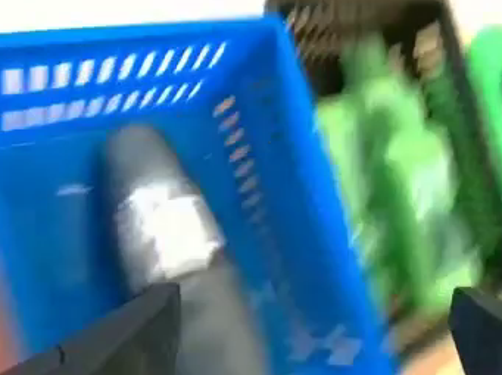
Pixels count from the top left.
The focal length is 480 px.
the black basket at x=331, y=18 relative to gripper (cm; count left and down and forward as positive): (-1.4, -6.8, +12.8)
the grey Dove tube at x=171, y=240 left-right offset from the gripper axis (cm; count left as positive): +4.5
lateral and vertical gripper move to the blue basket at x=40, y=90 (cm; count left and down as positive): (+8.3, -4.4)
the blue basket at x=40, y=90 forward offset from the gripper tips along the approach axis (cm): 5.5
the grey Dove tube along-axis offset from the gripper tips (cm): 5.2
